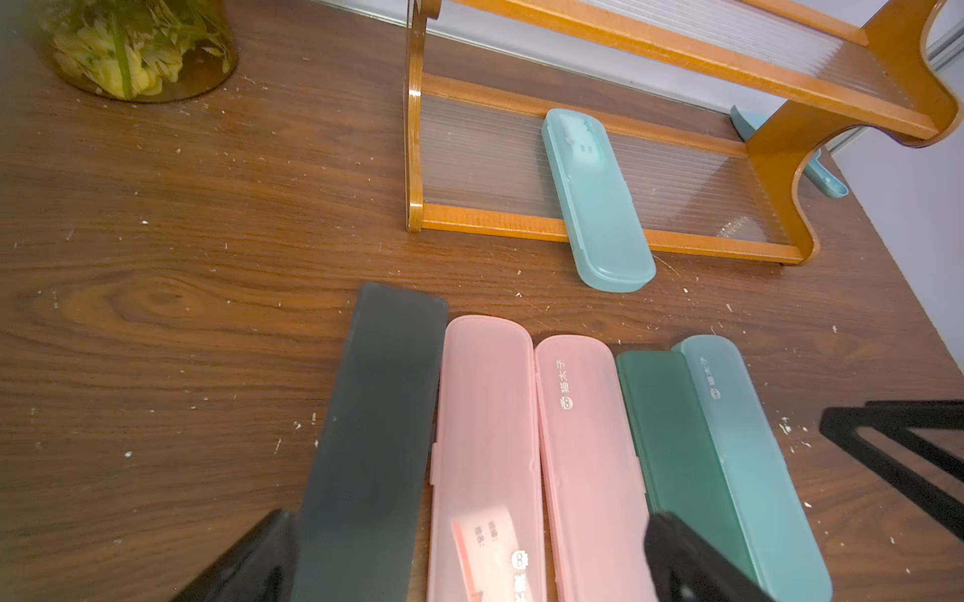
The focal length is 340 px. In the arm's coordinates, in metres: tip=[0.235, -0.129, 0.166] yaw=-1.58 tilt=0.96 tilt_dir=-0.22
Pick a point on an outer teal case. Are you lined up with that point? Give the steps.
Outer teal case: at (607, 239)
Going straight down, the gripper lands at: (422, 509)
Error right in the image ≈ 0.156 m
Error up in the image ≈ 0.212 m
Image right, in the arm's axes = (cos(yaw), sin(yaw)) = (cos(-1.58), sin(-1.58)) = (-0.009, -1.000)
Image up, in the arm's axes = (-sin(yaw), cos(yaw)) = (1.000, -0.009)
Move = error right * image right + error up * image up = 0.156 * (-0.009, -1.000) + 0.212 * (1.000, -0.009) = (0.211, -0.158) m
Target = tip + move = (0.235, -0.129) + (0.211, -0.158) = (0.446, -0.287) m
Distance to move = sqrt(0.211^2 + (-0.158)^2) = 0.264 m
Lined up (within 0.02 m)? 0.264 >= 0.02, so no
